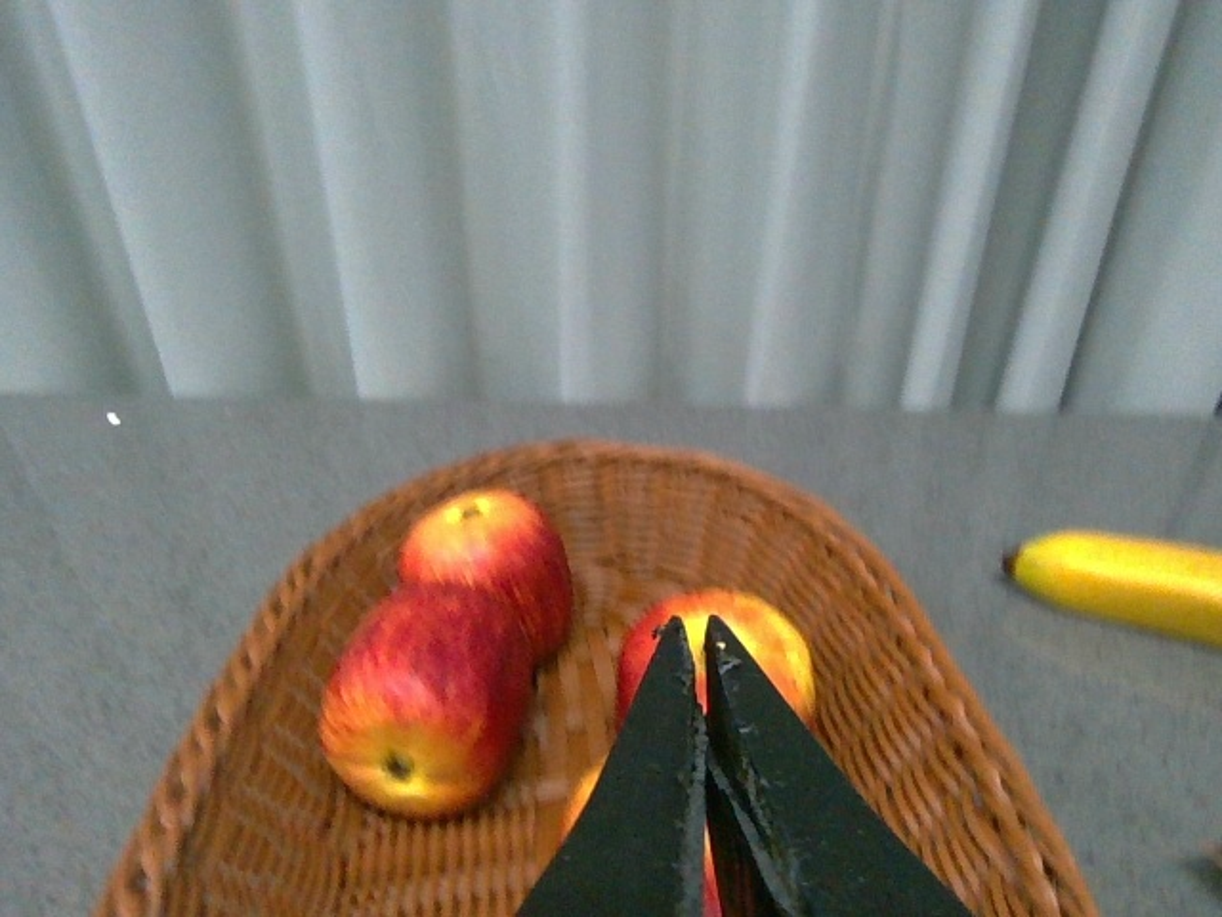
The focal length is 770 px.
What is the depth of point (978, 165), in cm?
49.1
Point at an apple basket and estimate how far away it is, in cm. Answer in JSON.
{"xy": [252, 830], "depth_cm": 21.9}
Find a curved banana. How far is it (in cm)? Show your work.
Location: (1152, 583)
Edge pixels: (1108, 617), (1126, 537)
Span in the image = sqrt((1126 - 1108)^2 + (617 - 537)^2) = 82 px
True span: about 4.0 cm
Depth = focal length * true span / span in the image = 770 * 4.0 / 82 = 37.6 cm
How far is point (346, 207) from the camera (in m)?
0.52
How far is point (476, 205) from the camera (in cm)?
54.5
